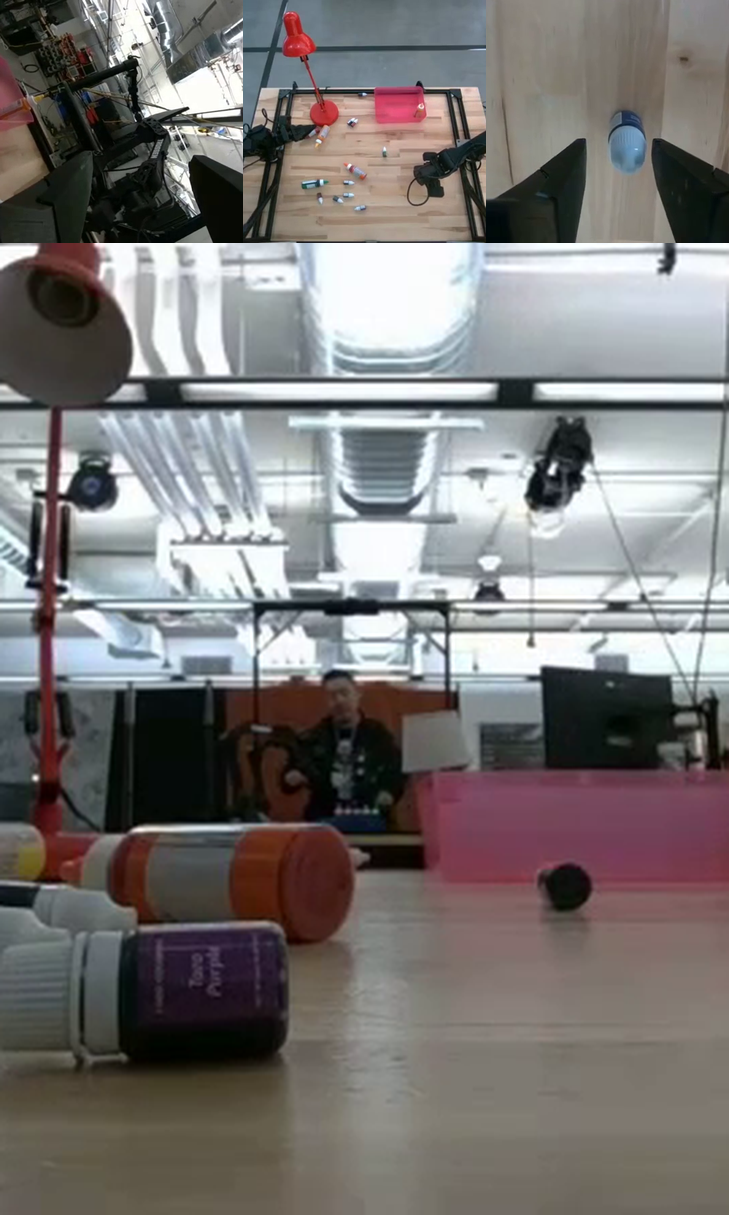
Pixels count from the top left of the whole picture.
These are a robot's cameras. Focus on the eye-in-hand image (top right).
> Distance and direction, both horizontal and vertical, from the gripper's aim to the small food coloring bottle seen at (626, 143)? Tell me briefly.
Go 1mm right and 5mm up.
> How far away from the viewer does the small food coloring bottle seen at (626, 143) sit? Tell me briefly.
It's 106mm away.
